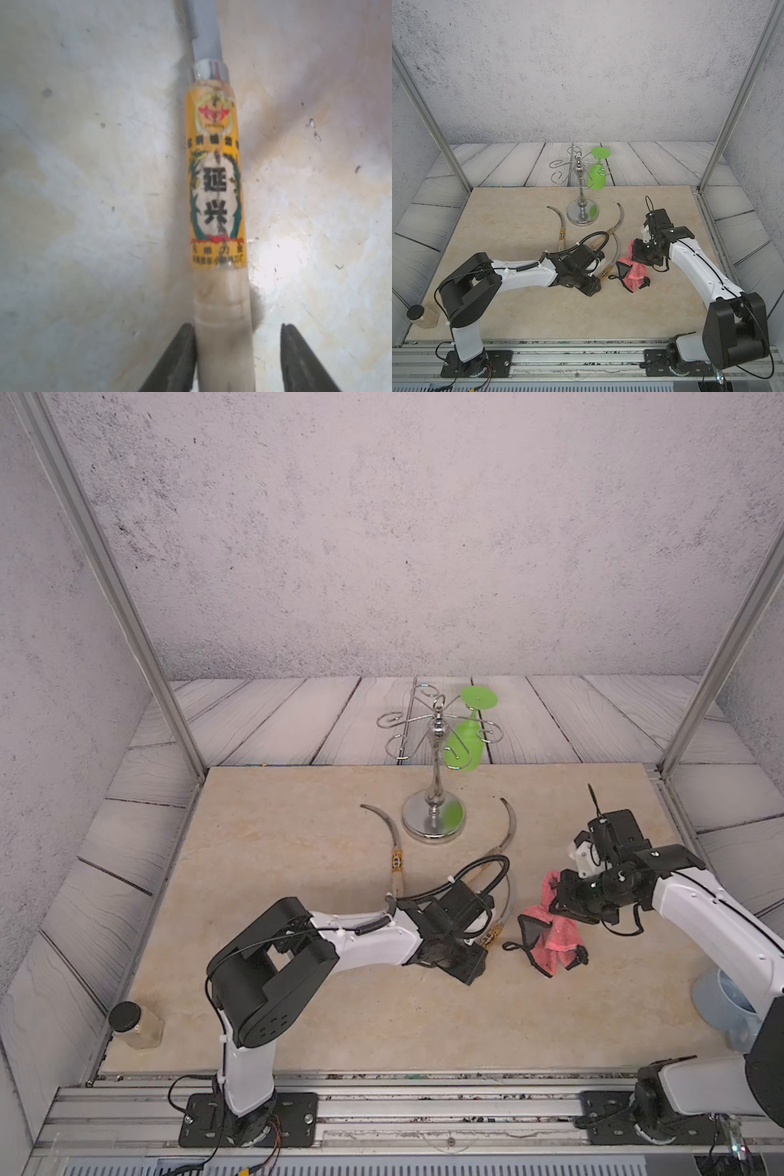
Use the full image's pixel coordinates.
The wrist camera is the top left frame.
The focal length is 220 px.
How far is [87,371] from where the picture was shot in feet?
0.297

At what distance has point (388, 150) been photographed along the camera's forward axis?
11.0cm

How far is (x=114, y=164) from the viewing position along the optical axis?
93mm

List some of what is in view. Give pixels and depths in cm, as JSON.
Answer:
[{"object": "labelled sickle", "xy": [216, 187], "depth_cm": 8.0}]

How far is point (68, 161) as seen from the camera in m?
0.091

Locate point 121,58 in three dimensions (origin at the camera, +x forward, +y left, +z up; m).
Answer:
(0.094, 0.027, 0.049)

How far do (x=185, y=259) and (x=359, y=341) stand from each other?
111 millimetres

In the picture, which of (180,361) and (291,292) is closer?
(180,361)

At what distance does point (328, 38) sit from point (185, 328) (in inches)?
5.74

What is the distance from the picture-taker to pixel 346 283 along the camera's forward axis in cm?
10.7

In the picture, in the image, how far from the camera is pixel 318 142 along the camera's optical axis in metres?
0.105

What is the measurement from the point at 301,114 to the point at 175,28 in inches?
2.62

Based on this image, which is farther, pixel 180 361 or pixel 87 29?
pixel 87 29

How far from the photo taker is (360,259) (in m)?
0.108

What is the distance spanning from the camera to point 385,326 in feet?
0.360

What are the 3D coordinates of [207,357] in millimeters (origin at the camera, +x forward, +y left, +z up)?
(79, -5, -57)

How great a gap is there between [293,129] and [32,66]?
0.347 feet
